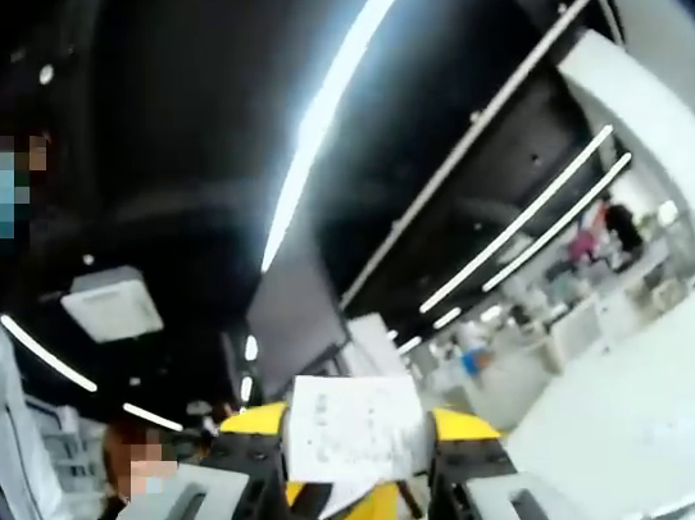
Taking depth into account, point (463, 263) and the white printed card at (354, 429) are 5.28 m apart.
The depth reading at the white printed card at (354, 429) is 0.11 m.
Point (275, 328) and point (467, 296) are 5.16 m apart.
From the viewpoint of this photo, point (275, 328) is 0.86 m away.
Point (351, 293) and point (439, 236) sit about 1.68 m from each other.
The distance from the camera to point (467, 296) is 5.22 m.
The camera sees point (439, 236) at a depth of 3.94 m.
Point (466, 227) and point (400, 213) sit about 1.36 m from each other.
